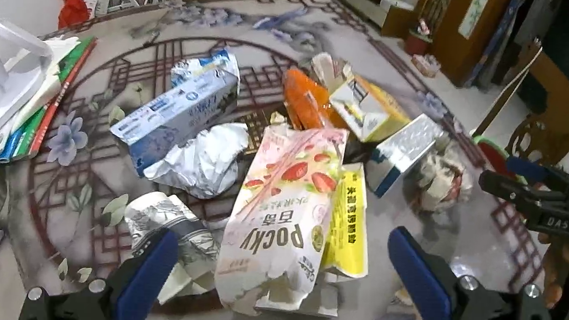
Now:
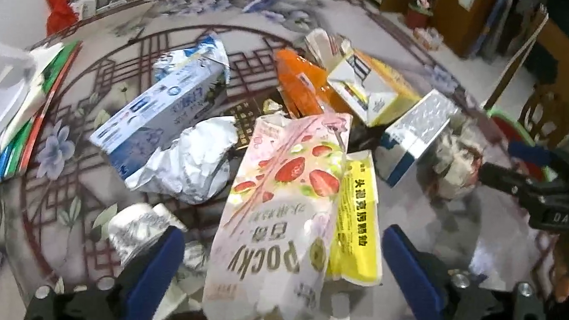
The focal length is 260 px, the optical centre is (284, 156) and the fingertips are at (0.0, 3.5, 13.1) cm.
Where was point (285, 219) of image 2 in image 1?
[291, 208]
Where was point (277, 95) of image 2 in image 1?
[283, 109]
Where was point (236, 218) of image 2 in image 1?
[247, 208]
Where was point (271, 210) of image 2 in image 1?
[279, 201]
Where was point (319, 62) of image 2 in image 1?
[321, 83]
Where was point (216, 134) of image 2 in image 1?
[230, 137]
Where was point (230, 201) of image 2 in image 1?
[241, 195]
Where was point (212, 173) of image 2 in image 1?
[223, 172]
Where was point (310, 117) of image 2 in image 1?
[312, 130]
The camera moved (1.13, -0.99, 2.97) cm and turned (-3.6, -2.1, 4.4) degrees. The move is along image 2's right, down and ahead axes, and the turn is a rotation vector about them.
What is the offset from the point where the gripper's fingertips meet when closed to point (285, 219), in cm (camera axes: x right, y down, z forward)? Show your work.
In image 1: (291, 208)
Lens distortion: small
With the camera's turn undone = (291, 208) rotated by (3.6, 2.1, -4.4) degrees = (304, 190)
Parallax in y = 190 - 219 = -29 px
Pixels from centre = 190 - 156 = 34 px
Depth = (focal length * move down - pixels from centre * move ahead) / parallax = (260 * (-0.99) - 34 * 2.97) / (-29) = (-257.4 - 100.98) / (-29) = -358.38 / (-29) = 12.4 cm
Right of the camera = (x - centre x) * depth / focal length = (285 - 284) * 12.4 / 260 = 0.0 cm
Down from the camera = (y - centre y) * depth / focal length = (219 - 156) * 12.4 / 260 = 3.0 cm
From the fingertips = (right, down, depth) - fingertips = (0.0, 3.0, 12.4) - (0.0, 3.5, 13.1) = (0.0, -0.5, -0.7) cm
Between the fingers? yes
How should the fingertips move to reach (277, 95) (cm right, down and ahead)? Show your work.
In image 1: (283, 109)
Lens distortion: small
With the camera's turn undone = (283, 109) rotated by (3.6, 2.1, -4.4) degrees = (288, 92)
Parallax in x = 288 - 277 = 11 px
Pixels from centre = 288 - 284 = 4 px
Depth = (focal length * move right - pixels from centre * move ahead) / parallax = (260 * 1.13 - 4 * 2.97) / 11 = (293.8 - 11.88) / 11 = 281.92 / 11 = 25.6 cm
Right of the camera = (x - centre x) * depth / focal length = (277 - 284) * 25.6 / 260 = -0.7 cm
Down from the camera = (y - centre y) * depth / focal length = (95 - 156) * 25.6 / 260 = -6.0 cm
From the fingertips = (right, down, depth) - fingertips = (-0.7, -6.0, 25.6) - (0.0, 3.5, 13.1) = (-0.7, -9.5, 12.5) cm
Between the fingers? no
